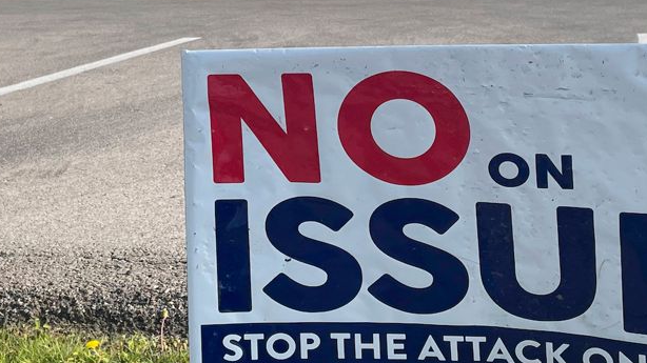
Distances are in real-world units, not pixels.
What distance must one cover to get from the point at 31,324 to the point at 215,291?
1567mm

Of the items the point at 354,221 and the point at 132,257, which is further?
the point at 132,257

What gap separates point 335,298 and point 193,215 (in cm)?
33

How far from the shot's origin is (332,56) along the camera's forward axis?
232 cm

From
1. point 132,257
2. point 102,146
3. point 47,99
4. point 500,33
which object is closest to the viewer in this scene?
point 132,257

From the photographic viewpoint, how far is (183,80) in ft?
8.09

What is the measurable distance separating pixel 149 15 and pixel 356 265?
33.8 feet

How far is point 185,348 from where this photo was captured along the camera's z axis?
3457 mm

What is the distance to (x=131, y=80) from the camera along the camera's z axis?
7.96 m

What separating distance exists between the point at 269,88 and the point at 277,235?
0.29m

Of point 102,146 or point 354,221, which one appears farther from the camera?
point 102,146

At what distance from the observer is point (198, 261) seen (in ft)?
7.99

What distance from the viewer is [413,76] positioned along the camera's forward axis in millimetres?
2287

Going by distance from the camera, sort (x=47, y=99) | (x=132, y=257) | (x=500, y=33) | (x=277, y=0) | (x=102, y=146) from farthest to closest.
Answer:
(x=277, y=0) → (x=500, y=33) → (x=47, y=99) → (x=102, y=146) → (x=132, y=257)

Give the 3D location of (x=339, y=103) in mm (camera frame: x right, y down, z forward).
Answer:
(32, -150, 2329)

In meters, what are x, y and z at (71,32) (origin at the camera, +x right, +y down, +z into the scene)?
(-2.24, -1.34, 11.02)

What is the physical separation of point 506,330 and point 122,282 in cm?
199

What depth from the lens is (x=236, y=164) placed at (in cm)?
239

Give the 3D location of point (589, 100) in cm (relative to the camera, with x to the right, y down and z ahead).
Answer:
(49, -15, 217)

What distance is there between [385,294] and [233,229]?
327 millimetres

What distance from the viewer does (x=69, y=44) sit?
1008cm

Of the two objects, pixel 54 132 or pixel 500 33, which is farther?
pixel 500 33

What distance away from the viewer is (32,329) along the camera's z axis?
3.74 meters
